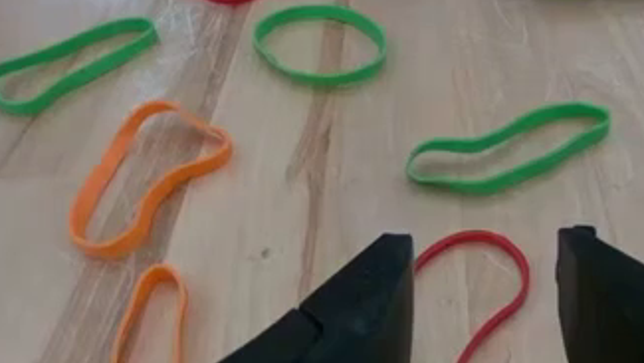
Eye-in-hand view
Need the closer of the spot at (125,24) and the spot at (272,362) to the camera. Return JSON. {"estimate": "spot at (272,362)"}
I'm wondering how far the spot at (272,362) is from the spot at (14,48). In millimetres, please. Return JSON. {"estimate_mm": 292}
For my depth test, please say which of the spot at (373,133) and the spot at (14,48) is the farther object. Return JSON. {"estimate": "spot at (14,48)"}
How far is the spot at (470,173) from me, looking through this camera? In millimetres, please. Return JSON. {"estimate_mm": 221}
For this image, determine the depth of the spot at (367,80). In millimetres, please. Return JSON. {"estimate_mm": 263}
